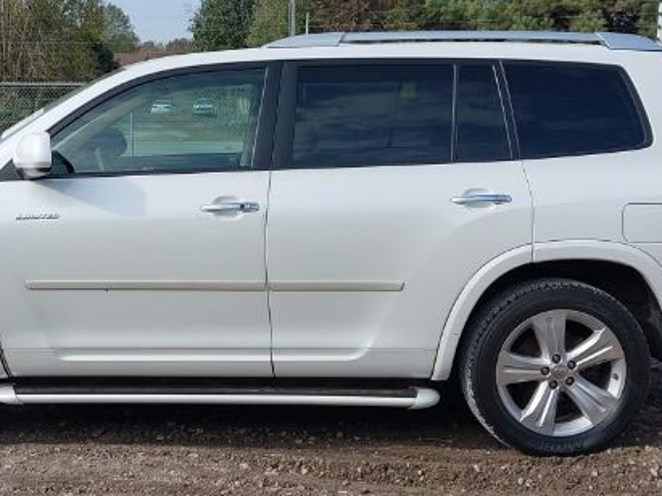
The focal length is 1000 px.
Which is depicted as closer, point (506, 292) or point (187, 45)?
point (506, 292)

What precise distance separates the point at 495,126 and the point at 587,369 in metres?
1.16

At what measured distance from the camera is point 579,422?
4.62 meters

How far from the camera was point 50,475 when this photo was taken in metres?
4.21

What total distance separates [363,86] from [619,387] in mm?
1757

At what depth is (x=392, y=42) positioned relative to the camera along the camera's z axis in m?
4.73

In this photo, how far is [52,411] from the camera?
5.06 m

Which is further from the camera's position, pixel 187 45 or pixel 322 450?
pixel 187 45

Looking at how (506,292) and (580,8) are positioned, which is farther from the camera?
(580,8)

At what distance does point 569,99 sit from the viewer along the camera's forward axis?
4703 millimetres

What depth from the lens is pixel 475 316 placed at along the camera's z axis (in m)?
4.56

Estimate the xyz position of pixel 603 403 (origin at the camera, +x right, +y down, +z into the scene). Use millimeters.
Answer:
(1195, 687, 4594)

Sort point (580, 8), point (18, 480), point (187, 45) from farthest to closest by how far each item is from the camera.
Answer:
point (187, 45) → point (580, 8) → point (18, 480)

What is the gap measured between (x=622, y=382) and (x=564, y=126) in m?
1.17

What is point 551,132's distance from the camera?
4.65 meters

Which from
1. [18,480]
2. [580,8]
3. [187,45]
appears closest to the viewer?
[18,480]

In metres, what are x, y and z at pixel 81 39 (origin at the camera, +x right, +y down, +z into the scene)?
(-8.86, -7.42, 34.84)

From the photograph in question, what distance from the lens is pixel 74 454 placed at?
4467 mm

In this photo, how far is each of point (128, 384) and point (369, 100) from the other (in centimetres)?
170

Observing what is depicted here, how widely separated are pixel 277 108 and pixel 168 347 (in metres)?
1.19

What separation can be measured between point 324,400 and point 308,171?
1010 mm

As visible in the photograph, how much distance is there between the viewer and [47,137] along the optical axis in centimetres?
430

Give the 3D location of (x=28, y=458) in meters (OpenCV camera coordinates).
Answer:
(-1.36, 0.95, 4.40)
